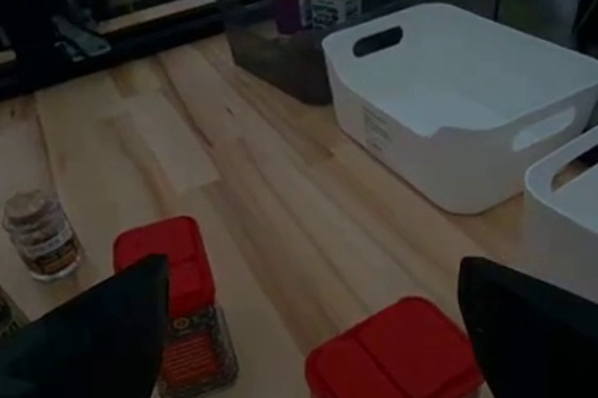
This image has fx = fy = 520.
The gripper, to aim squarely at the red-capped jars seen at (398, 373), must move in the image down.
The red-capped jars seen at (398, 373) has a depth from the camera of eight inches.
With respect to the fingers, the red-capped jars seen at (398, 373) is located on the right.
